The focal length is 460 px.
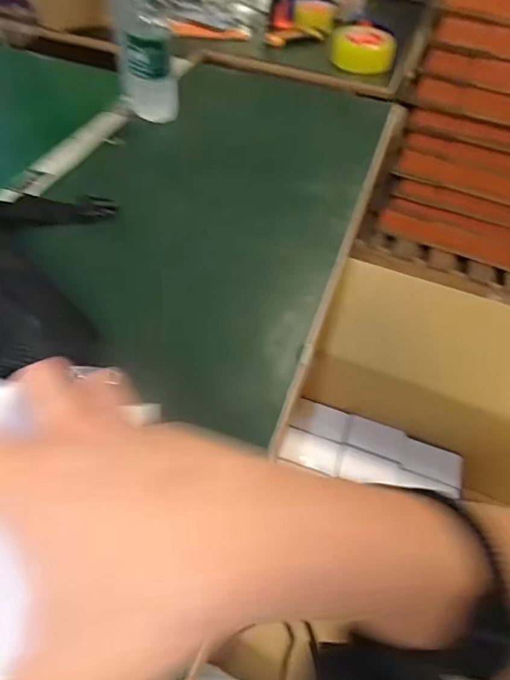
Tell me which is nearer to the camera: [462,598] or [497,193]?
[462,598]

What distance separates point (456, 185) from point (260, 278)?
3.677 ft

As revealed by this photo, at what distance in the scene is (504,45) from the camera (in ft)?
3.797

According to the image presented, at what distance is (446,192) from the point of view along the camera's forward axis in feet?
4.917

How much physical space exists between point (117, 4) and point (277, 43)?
1.490ft

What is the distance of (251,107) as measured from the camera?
2.446 feet

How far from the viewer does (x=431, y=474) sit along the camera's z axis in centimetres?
73.6

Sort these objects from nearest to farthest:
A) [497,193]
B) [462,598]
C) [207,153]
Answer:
[462,598]
[207,153]
[497,193]

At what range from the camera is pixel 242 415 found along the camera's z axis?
0.619 metres

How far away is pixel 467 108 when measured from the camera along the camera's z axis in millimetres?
1279

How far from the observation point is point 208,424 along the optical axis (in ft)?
2.024

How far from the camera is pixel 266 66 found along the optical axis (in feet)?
2.907

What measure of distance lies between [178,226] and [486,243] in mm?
1306

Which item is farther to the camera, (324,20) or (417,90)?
(417,90)

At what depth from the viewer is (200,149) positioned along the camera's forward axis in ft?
2.243

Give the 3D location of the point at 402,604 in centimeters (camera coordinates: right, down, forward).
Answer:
(5.4, 9.7, 16.8)

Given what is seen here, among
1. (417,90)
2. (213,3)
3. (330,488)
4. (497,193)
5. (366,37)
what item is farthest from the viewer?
(497,193)

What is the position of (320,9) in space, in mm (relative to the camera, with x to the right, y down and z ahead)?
(144, -728, 1008)

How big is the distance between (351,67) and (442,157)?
647mm

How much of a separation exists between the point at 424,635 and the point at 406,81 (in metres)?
1.451

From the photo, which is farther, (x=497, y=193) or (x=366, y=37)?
(x=497, y=193)

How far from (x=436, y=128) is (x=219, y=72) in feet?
2.657

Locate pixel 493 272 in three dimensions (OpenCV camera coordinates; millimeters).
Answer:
(750, -212, 1440)
